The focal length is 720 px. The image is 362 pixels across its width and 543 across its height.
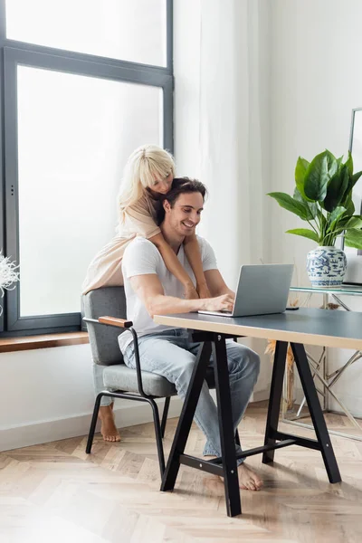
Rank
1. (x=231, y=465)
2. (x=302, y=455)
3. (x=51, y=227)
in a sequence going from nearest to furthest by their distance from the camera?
1. (x=231, y=465)
2. (x=302, y=455)
3. (x=51, y=227)

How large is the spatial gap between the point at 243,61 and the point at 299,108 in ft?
1.42

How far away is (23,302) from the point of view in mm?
3711

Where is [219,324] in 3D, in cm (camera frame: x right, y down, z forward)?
(13, 17, 236)

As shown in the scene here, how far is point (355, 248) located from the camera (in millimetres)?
3844

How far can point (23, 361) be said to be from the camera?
341 centimetres

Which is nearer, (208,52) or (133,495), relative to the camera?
(133,495)

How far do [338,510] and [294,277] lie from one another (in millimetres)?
1873

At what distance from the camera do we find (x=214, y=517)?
2469 mm

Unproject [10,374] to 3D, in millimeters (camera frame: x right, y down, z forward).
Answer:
(-803, 484, 3367)

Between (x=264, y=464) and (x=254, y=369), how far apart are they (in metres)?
0.46

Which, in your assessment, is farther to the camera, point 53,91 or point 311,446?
point 53,91

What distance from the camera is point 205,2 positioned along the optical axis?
4.03 m

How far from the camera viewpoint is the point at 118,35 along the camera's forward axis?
407 centimetres

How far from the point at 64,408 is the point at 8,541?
129 centimetres

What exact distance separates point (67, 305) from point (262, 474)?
149cm

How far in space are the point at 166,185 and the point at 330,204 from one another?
92cm

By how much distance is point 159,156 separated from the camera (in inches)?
126

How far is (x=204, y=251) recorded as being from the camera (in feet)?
10.8

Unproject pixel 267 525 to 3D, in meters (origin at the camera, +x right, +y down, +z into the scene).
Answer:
(0.29, 0.85, 2.39)

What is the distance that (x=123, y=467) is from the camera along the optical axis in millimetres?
3037

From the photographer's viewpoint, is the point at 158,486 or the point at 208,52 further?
the point at 208,52

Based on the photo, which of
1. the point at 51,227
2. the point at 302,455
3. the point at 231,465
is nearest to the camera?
the point at 231,465
